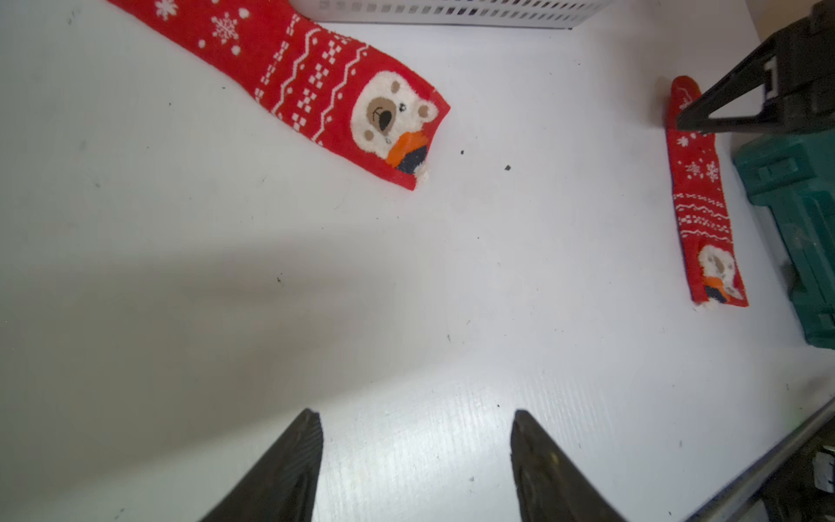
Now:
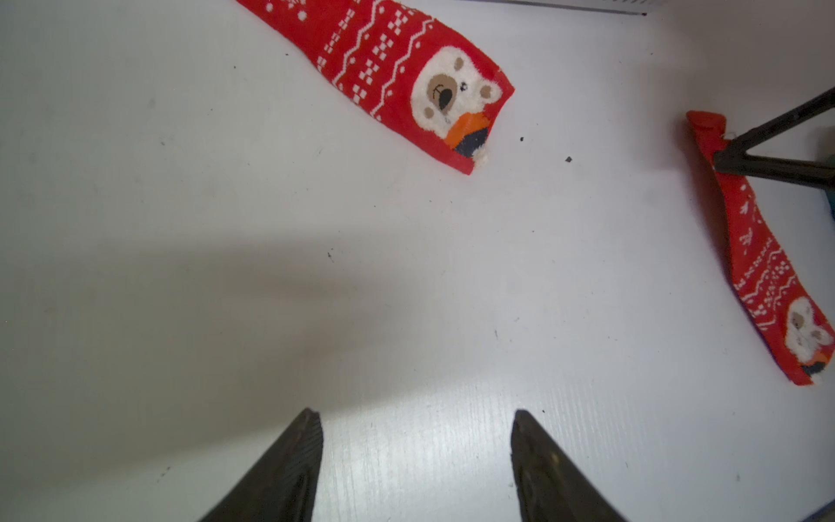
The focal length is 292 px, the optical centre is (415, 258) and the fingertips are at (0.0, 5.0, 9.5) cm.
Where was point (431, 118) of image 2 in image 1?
[372, 140]
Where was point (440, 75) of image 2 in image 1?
[378, 98]
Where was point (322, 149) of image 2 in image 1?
[265, 177]
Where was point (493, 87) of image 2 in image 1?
[430, 107]
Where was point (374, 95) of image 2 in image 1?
[313, 121]
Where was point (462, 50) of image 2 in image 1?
[398, 74]
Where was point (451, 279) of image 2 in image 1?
[402, 289]
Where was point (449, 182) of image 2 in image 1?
[394, 198]
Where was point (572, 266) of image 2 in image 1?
[517, 265]
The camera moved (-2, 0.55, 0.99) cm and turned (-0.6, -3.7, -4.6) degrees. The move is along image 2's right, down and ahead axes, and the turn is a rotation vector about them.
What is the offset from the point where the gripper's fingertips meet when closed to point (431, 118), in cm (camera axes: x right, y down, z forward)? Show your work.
In image 1: (372, 140)
Lens distortion: small
Without the rotation = (372, 140) rotated by (0.6, 3.7, 4.6) degrees = (401, 135)
Disparity in x = 401 - 431 = -30 px
Pixels from centre = 401 - 415 = -14 px
Depth = (focal length * move right - pixels from centre * move ahead) / disparity = (292 * (-2) - (-14) * 0.99) / (-30) = (-584 - (-13.86)) / (-30) = -570.14 / (-30) = 19.0 cm
Right of the camera ~ 1.1 cm
Down from the camera ~ -8.5 cm
Offset = (right, down, depth) - fingertips = (1.1, -8.5, 19.0) - (0.0, 5.0, 9.5) = (1.1, -13.5, 9.5) cm
Would the fingertips close on that exact spot? no
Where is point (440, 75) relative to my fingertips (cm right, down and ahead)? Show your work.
In image 1: (378, 98)
Lens distortion: small
Without the rotation = (378, 98) rotated by (0.6, 3.7, 4.6) degrees = (410, 93)
Disparity in x = 410 - 440 = -30 px
Pixels from centre = 410 - 415 = -5 px
Depth = (focal length * move right - pixels from centre * move ahead) / disparity = (292 * (-2) - (-5) * 0.99) / (-30) = (-584 - (-4.95)) / (-30) = -579.05 / (-30) = 19.3 cm
Right of the camera ~ 1.6 cm
Down from the camera ~ -11.3 cm
Offset = (right, down, depth) - fingertips = (1.6, -11.3, 19.3) - (0.0, 5.0, 9.5) = (1.6, -16.3, 9.8) cm
Would the fingertips close on that exact spot? no
